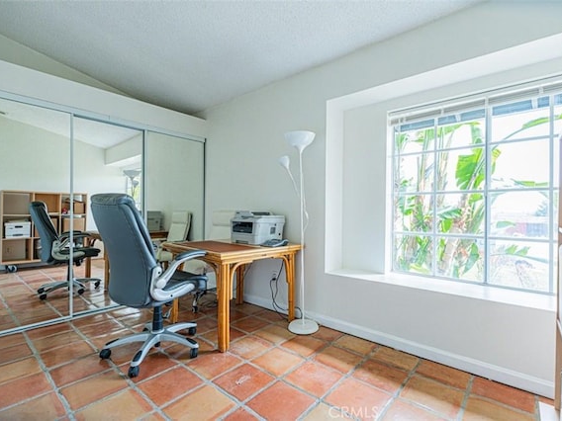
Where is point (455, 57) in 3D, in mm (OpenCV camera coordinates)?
(1221, -1065, 1878)

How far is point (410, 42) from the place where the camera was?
2.09m

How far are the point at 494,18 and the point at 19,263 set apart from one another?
14.9ft

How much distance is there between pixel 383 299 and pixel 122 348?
6.95 ft

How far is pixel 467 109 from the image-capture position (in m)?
2.16

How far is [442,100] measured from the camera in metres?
2.24

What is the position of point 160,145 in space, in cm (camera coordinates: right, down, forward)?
(-151, -82, 356)

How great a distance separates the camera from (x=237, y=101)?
349 cm

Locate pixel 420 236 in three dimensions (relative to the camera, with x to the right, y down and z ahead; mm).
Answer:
(1261, 238, 2447)

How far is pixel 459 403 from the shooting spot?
155cm

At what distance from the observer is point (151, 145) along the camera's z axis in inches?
137

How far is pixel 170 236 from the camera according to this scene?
373cm

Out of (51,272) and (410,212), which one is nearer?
(410,212)

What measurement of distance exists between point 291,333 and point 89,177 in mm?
2603

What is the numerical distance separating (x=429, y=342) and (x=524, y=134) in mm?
1679

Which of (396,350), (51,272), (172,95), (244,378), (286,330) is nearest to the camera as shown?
(244,378)

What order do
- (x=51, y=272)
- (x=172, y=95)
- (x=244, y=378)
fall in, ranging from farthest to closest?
1. (x=172, y=95)
2. (x=51, y=272)
3. (x=244, y=378)

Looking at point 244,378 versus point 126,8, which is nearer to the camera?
point 244,378

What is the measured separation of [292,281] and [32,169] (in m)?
2.69

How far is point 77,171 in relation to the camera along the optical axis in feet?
9.56

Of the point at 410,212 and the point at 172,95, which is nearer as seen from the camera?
the point at 410,212

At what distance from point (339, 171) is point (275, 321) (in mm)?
1636

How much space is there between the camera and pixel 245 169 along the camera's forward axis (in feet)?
11.1
